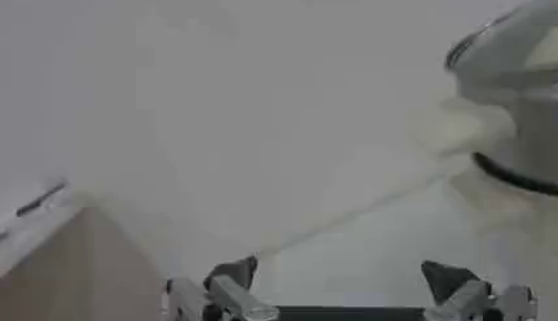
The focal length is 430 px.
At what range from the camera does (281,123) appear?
1.996 feet

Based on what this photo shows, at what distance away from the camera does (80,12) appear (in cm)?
57.1

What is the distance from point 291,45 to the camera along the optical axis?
0.58 meters

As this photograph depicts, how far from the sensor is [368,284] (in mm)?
481

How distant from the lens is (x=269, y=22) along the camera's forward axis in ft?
1.86

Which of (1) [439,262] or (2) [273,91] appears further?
(2) [273,91]

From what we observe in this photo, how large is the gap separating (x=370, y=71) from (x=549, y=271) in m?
0.37

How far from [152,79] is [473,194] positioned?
1.484 ft

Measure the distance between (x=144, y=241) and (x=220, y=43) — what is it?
0.32m

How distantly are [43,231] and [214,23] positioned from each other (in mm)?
329

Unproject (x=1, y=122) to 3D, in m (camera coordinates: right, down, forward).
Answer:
(-0.374, -0.052, 0.615)

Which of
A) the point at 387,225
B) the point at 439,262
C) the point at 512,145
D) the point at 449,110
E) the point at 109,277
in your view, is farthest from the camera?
the point at 109,277

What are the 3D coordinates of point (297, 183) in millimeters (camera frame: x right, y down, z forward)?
(28, 34, 634)

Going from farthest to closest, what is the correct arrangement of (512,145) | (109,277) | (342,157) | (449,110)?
(109,277) → (342,157) → (449,110) → (512,145)

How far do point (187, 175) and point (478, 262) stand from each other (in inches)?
15.99

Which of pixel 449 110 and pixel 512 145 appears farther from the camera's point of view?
pixel 449 110

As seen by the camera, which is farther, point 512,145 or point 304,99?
point 304,99

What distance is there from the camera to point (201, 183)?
63.6cm

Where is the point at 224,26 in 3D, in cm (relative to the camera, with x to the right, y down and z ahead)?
(-7.0, -17.6, 57.1)

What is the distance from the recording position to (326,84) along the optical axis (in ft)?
1.94

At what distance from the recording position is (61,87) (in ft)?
1.97

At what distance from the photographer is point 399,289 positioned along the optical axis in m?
0.45

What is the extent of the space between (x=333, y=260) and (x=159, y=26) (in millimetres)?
382
